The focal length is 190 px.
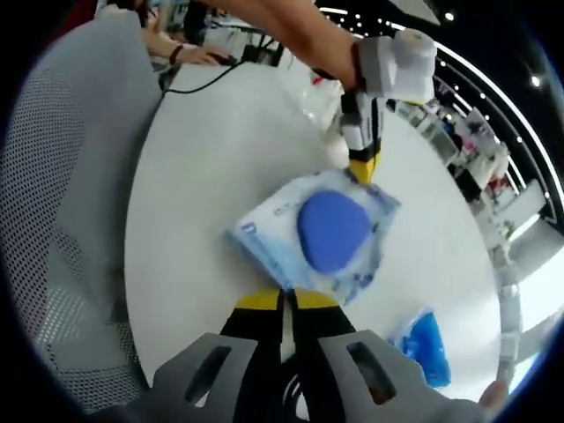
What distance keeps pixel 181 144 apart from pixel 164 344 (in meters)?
0.211

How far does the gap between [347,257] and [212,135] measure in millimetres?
217

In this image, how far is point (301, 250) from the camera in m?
0.157

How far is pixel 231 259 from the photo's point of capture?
0.148m

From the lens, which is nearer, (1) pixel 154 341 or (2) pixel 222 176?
(1) pixel 154 341

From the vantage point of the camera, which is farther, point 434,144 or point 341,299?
point 434,144

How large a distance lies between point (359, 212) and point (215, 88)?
1.125 feet

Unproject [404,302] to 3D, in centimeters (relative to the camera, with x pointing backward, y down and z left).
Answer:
(-18.2, 12.2, -15.2)

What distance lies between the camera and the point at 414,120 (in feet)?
8.435

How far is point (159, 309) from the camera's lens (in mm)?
102

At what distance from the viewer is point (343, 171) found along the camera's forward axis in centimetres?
23.8

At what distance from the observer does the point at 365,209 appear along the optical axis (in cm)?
21.9

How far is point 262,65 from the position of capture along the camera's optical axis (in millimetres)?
485

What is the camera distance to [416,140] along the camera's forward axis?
0.690 m

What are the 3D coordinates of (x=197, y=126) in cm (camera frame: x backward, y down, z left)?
(-22.0, -11.2, 12.1)

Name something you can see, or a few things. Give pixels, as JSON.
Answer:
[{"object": "grey mesh chair", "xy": [70, 176]}]

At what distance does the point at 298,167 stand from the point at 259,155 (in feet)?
0.174

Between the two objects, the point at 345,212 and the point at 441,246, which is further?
the point at 441,246
